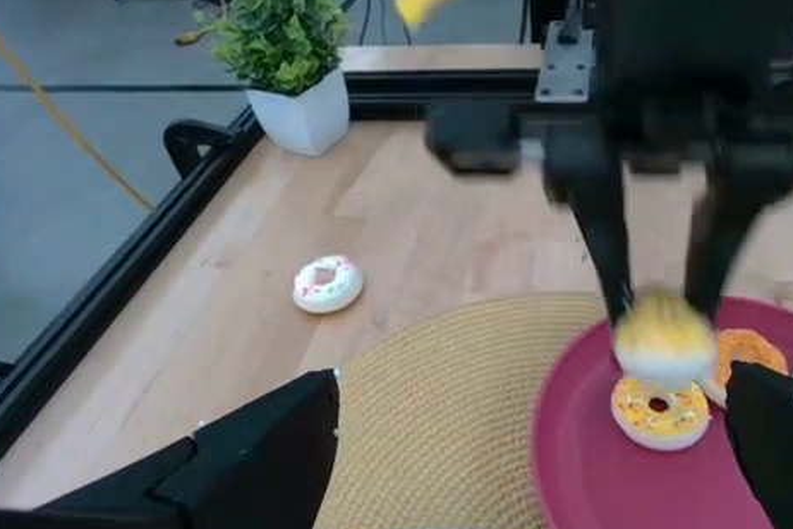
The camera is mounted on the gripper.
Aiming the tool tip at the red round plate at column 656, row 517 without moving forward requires 7 centimetres to the right and 14 centimetres down.
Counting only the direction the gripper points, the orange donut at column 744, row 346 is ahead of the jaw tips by 18 centimetres.
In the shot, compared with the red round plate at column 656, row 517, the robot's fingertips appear higher.
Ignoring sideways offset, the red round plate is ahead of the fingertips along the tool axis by 11 centimetres.
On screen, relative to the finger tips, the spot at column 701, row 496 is lower.
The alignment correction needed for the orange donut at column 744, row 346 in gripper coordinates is 14 centimetres to the right and 8 centimetres down.
